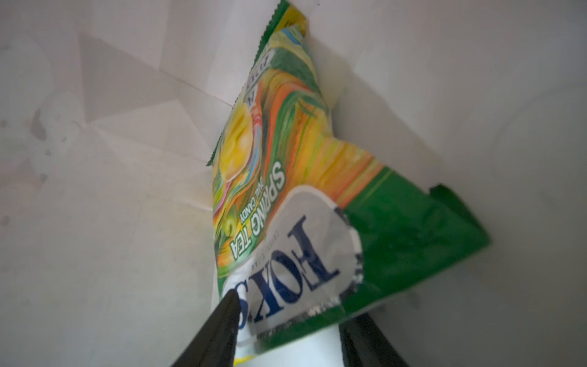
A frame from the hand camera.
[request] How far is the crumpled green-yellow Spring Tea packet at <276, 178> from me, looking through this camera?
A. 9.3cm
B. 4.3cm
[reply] A.
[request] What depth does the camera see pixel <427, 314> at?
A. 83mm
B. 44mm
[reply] A.
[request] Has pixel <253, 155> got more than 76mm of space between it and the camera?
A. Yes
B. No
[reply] A.
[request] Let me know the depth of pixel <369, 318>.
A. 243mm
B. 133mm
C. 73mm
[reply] C.
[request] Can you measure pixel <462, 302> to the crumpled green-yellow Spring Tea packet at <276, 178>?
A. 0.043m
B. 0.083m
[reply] B.
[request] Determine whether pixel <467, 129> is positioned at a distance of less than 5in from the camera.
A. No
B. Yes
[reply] B.
